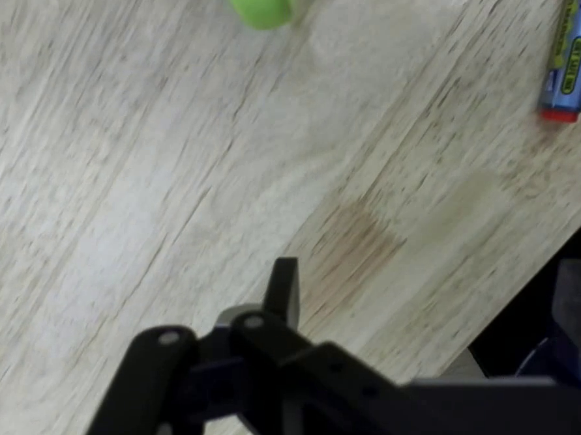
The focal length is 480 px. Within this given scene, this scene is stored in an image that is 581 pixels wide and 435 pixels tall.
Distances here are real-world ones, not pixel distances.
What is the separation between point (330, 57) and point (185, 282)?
0.482 ft

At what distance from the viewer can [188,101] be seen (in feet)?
0.81

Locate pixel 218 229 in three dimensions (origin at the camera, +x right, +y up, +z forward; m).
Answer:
(-0.039, -0.007, 0.266)

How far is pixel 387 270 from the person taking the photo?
263 mm

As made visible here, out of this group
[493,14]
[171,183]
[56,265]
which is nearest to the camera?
[493,14]

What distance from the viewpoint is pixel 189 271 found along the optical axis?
0.28 metres

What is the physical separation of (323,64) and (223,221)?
0.10m

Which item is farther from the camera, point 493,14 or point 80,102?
point 80,102

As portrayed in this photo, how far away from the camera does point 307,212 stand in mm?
257

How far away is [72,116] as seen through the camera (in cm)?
25.4

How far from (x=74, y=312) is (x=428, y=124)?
22.7 centimetres

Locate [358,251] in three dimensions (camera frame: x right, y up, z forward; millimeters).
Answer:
(38, -19, 261)

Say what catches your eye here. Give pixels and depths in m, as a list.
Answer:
- marker (576,48): 0.201 m

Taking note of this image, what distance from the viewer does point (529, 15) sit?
8.46 inches

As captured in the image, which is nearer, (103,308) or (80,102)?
(80,102)

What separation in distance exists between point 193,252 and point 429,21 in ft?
0.56

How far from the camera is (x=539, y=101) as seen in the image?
0.23 m

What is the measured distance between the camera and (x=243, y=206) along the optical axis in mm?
260
